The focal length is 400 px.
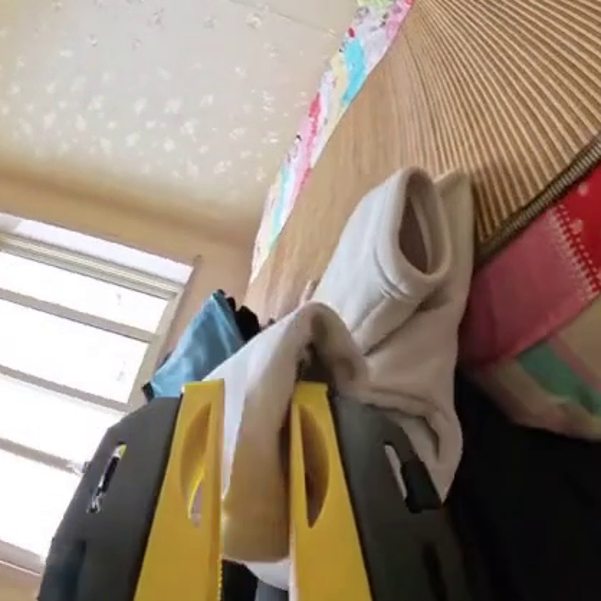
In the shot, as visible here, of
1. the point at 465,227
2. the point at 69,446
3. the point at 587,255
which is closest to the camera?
the point at 587,255

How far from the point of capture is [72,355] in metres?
2.361

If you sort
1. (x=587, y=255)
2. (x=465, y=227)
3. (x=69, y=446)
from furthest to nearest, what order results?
(x=69, y=446), (x=465, y=227), (x=587, y=255)

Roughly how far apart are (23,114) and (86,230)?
979 mm

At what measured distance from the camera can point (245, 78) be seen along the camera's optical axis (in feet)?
7.066

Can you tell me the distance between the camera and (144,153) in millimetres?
2535

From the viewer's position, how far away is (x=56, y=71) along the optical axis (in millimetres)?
2073

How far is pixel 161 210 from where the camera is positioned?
2871 millimetres

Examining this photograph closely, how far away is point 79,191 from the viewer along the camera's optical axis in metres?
2.757

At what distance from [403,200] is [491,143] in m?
0.178

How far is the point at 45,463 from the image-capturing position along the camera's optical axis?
6.132 ft

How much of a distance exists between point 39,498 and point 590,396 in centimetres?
245.4

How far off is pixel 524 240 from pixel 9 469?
255.4 cm

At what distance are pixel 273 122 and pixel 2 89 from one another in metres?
1.855

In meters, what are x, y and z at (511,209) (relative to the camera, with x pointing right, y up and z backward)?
(0.176, 0.083, -0.320)

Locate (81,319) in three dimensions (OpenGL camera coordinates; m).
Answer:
(-1.508, -0.080, -2.523)

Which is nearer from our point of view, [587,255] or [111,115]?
[587,255]

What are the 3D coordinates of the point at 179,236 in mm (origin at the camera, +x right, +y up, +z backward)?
(-876, 494, -2890)

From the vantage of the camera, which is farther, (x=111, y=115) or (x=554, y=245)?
(x=111, y=115)

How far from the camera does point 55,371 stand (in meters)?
2.247

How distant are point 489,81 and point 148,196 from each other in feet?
8.959

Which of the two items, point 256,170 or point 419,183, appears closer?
point 419,183

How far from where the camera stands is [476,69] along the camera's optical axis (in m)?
0.483
